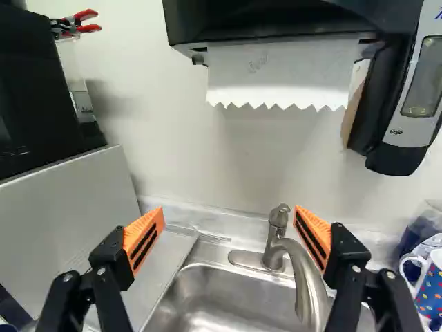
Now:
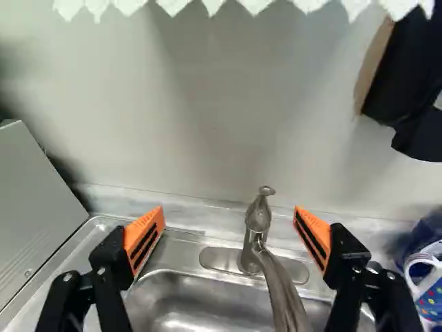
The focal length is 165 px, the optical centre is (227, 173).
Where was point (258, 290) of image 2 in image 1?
[278, 285]
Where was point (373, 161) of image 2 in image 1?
[361, 181]
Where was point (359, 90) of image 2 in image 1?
[343, 134]
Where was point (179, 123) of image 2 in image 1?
[223, 151]
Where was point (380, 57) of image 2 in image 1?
[353, 115]
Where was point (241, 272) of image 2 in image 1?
[263, 268]
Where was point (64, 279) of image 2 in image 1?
on the gripper
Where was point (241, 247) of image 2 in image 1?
[262, 252]
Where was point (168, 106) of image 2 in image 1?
[218, 140]
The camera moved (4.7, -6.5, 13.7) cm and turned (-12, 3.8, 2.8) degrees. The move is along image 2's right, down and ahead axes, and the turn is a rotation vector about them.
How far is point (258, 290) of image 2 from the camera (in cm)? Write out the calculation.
In image 1: (278, 285)
Lens distortion: small
With the camera's turn undone = (278, 285) rotated by (12, -3.8, -2.8) degrees = (266, 237)
Shift in y = 237 − 290 = -53 px
Pixels from centre = 237 − 173 = 64 px
Depth = (focal length × move down − pixels from centre × move ahead) / shift = (165 × (-6.5) − 64 × 13.7) / (-53) = (-1072.5 − 876.8) / (-53) = -1949.3 / (-53) = 36.8 cm
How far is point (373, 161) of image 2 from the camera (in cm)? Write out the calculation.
In image 1: (361, 181)
Lens distortion: small
With the camera's turn undone = (361, 181) rotated by (12, -3.8, -2.8) degrees = (345, 141)
Shift in x = 345 − 373 = -28 px
Pixels from centre = 345 − 227 = 118 px
Depth = (focal length × move right − pixels from centre × move ahead) / shift = (165 × 4.7 − 118 × 13.7) / (-28) = (775.5 − 1616.6) / (-28) = -841.1 / (-28) = 30.0 cm
